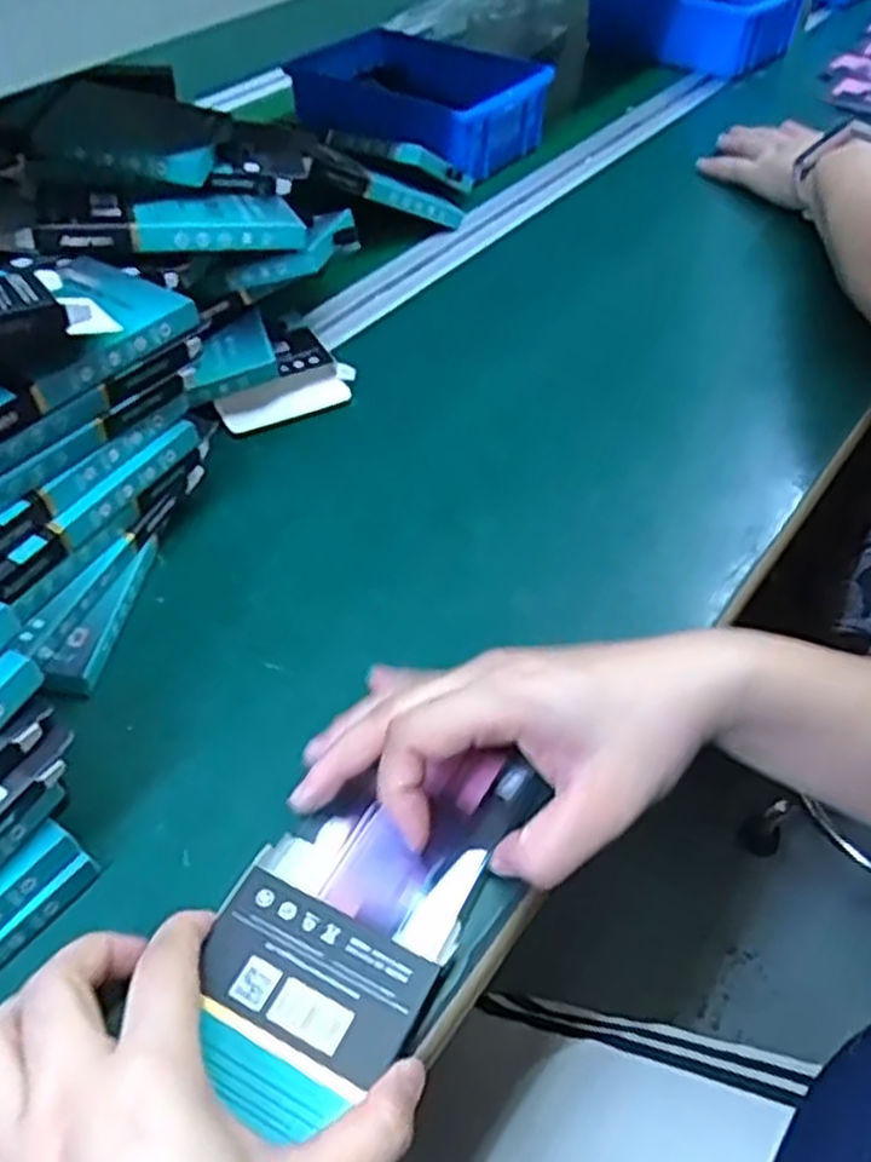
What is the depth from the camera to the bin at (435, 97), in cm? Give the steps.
Edges: (286, 71), (543, 127)
Physical size across the line of sight ≈ 22.5 cm
Apparent size = √((543 − 286)² + (127 − 71)²) = 263 px
Focal length ≈ 880 px
Depth = focal length × physical size ÷ apparent size = 880 × 22.5 ÷ 263 = 75.3 cm
